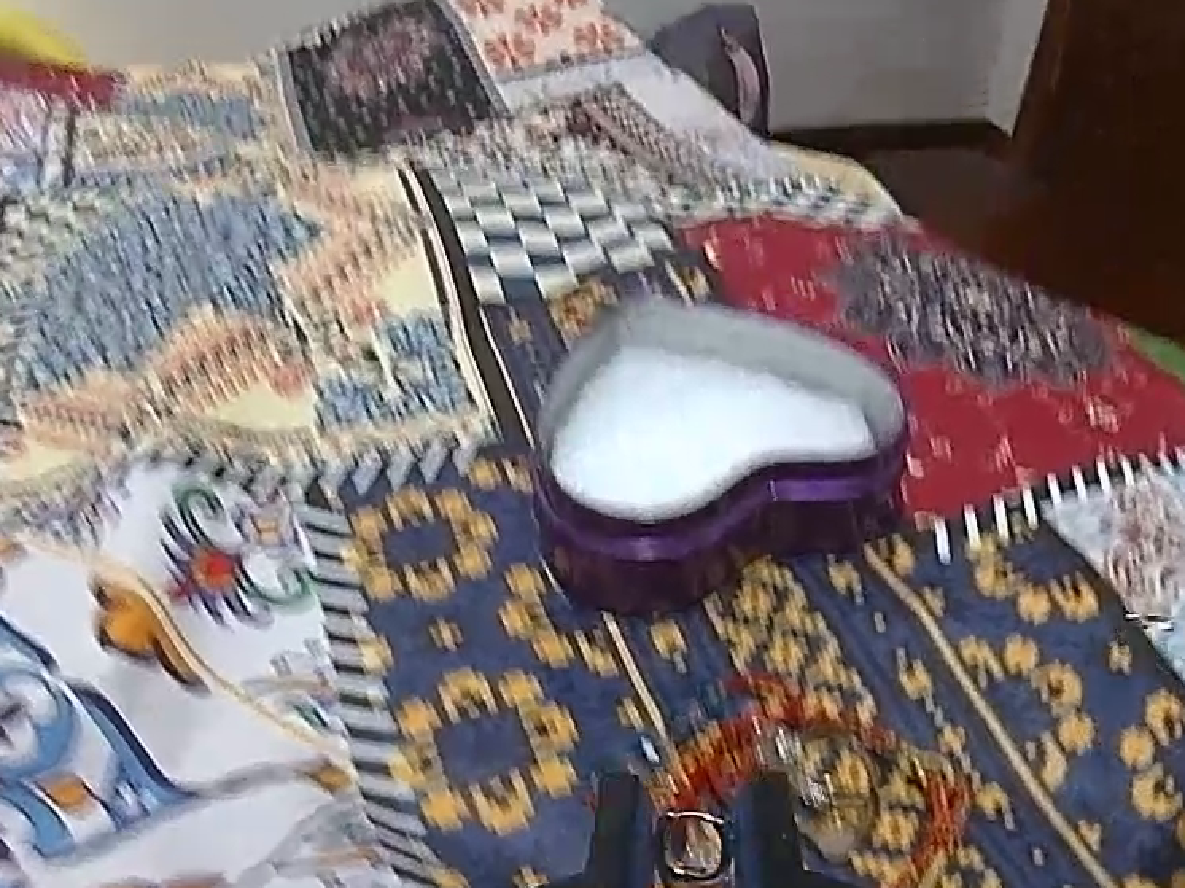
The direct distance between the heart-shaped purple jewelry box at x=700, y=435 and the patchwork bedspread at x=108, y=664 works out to 16 centimeters.
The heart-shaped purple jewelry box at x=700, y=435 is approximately 9 centimeters in width.
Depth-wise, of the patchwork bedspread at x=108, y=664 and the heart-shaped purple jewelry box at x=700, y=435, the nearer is the patchwork bedspread.
